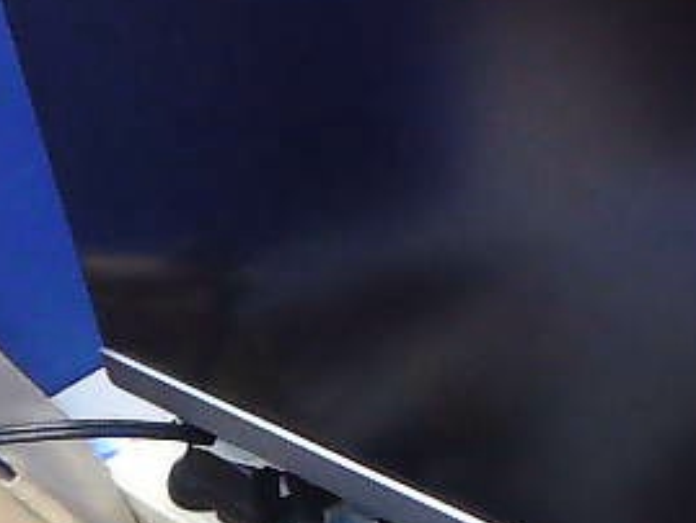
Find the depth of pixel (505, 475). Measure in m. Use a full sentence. From the viewpoint of this photo, pixel (505, 475) is 0.30 metres away.
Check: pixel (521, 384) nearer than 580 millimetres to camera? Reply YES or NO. YES
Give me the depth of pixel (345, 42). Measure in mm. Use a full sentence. Relative to the camera, pixel (345, 42) sits at a depth of 276 millimetres.
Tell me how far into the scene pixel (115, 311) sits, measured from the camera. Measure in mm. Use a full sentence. The distance from the camera to pixel (115, 311) is 428 millimetres.
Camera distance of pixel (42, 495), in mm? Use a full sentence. Seen from the camera, pixel (42, 495) lies at a depth of 448 millimetres.
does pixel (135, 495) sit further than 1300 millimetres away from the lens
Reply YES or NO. NO
